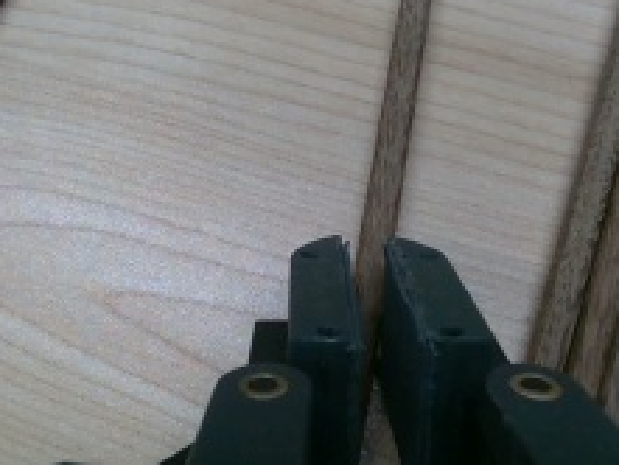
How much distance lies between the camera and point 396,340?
0.085 meters

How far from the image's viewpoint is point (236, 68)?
0.136 metres

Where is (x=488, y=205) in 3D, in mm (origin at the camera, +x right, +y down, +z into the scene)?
(36, -5, 123)

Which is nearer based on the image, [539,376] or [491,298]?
[539,376]

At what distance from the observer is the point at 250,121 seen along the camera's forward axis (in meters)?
0.131

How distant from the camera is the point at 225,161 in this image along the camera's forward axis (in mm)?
127

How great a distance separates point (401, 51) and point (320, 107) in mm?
22

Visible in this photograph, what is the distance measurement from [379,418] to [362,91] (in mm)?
73

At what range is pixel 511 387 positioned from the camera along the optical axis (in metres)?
0.067

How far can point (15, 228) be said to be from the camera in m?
0.122

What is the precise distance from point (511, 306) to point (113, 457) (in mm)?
77

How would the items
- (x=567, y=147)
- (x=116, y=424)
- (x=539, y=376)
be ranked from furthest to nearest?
(x=567, y=147)
(x=116, y=424)
(x=539, y=376)

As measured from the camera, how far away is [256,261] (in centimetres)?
11.8

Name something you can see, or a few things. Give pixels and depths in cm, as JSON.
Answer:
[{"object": "single dark wooden chopstick", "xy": [404, 82], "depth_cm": 13.2}]

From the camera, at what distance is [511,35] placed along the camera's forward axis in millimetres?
139

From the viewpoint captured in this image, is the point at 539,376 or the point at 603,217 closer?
the point at 539,376

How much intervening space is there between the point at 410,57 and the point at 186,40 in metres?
0.051

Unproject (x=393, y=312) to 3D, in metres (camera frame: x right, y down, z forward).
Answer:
(0.012, 0.011, 0.087)
